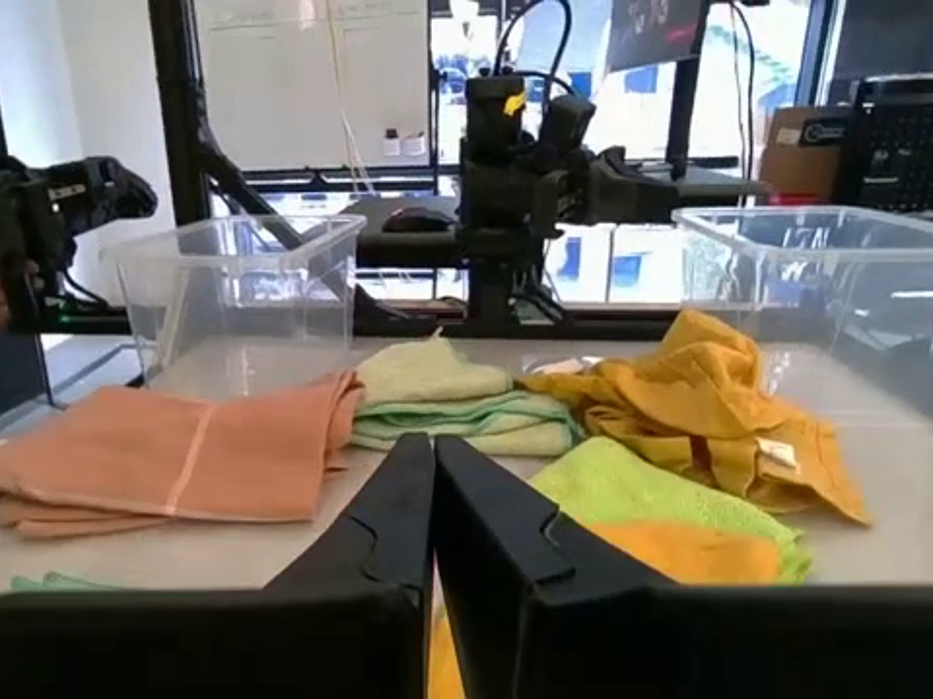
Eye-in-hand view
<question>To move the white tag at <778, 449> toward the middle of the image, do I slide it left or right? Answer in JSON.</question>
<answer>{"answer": "left"}</answer>
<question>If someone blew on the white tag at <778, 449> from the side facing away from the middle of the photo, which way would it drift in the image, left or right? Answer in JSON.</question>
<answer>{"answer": "left"}</answer>
